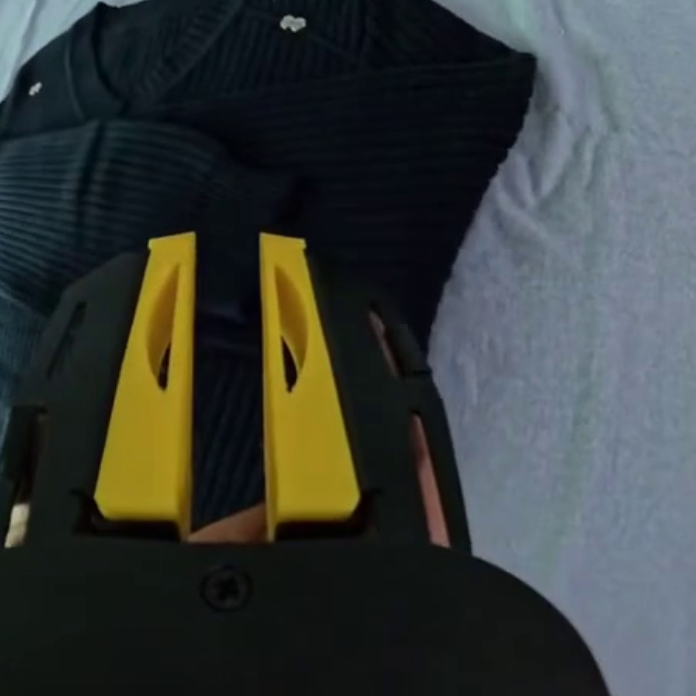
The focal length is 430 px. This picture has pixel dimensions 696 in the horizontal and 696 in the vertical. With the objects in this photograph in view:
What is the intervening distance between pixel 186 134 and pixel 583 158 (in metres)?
0.250

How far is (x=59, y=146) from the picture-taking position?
307 millimetres

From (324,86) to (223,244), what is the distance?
0.118 m

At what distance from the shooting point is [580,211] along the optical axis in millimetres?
210

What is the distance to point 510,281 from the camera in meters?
0.223

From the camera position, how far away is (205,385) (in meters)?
0.266

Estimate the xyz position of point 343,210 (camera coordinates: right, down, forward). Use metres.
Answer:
(-0.001, -0.075, 0.230)

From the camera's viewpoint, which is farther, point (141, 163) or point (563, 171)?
point (141, 163)

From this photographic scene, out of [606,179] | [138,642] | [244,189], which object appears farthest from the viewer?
[244,189]

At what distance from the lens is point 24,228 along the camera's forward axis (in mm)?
316

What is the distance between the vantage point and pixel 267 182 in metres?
0.242

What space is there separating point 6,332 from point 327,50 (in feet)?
1.295

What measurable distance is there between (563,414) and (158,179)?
0.950ft

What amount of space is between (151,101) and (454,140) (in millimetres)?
247

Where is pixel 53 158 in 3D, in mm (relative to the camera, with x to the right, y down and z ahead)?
(-271, -171, 309)

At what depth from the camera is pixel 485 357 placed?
22.7 cm

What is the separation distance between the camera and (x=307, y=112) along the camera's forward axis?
23.7 centimetres

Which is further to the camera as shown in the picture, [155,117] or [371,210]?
[155,117]

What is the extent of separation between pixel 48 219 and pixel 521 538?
42.2cm

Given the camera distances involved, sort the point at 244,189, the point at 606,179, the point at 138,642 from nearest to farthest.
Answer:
the point at 138,642, the point at 606,179, the point at 244,189

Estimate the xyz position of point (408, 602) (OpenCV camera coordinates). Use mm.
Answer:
(10, 34, 54)

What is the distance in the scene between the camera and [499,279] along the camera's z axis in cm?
22.4
